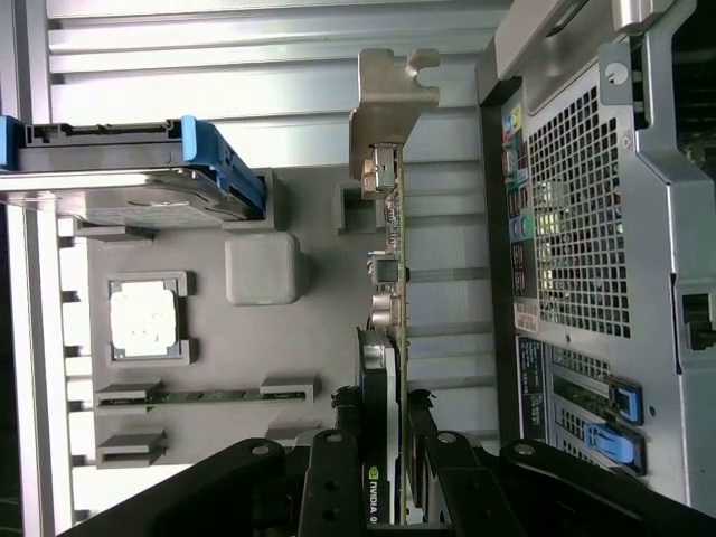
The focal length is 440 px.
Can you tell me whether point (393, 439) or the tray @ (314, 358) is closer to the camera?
Point (393, 439)
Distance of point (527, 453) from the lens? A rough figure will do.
10 centimeters
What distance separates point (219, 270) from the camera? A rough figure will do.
31 centimeters
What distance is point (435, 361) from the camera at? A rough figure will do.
32 centimeters
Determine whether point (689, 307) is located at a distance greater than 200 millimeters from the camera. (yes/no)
No
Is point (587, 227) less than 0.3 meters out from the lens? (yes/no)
Yes
